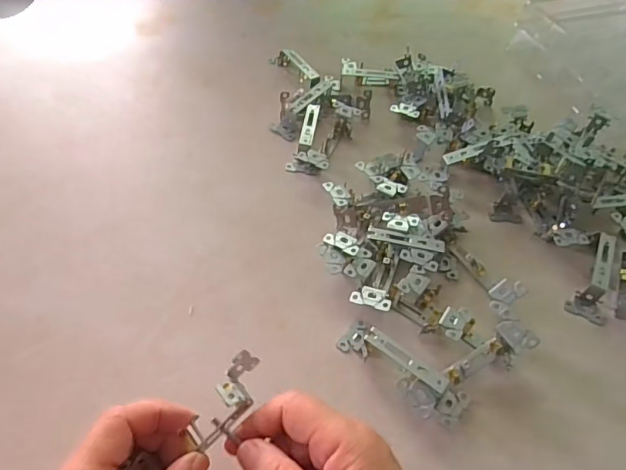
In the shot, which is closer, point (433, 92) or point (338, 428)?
point (338, 428)

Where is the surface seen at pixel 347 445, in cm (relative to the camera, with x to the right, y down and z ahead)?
(1.9, 11.8, 28.0)

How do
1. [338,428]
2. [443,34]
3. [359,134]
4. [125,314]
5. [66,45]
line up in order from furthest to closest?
[443,34] → [66,45] → [359,134] → [125,314] → [338,428]

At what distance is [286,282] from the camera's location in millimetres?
445

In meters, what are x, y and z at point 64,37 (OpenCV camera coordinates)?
(-0.337, -0.267, 0.648)

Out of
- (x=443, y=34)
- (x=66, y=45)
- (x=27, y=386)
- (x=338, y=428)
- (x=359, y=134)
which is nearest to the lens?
(x=338, y=428)

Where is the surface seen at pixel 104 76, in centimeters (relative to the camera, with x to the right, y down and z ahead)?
(-26.1, -19.8, 60.1)

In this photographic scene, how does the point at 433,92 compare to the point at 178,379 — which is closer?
the point at 178,379

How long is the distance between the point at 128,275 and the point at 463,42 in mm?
561

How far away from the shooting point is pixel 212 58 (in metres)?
0.641

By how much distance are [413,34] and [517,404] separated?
0.532 m

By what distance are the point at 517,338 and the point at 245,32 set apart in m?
0.527

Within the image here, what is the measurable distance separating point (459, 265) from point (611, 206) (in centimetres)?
18.6

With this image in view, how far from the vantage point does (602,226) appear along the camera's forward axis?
0.519m

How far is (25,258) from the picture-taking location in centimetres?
43.1

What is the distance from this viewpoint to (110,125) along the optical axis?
545mm

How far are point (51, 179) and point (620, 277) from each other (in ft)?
1.827

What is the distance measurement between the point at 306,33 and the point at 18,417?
577mm

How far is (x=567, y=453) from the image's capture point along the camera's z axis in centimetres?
38.6

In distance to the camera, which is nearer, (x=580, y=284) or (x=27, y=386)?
(x=27, y=386)

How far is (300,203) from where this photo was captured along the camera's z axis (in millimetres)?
497

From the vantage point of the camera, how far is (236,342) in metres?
0.405

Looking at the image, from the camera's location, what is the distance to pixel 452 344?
422 millimetres
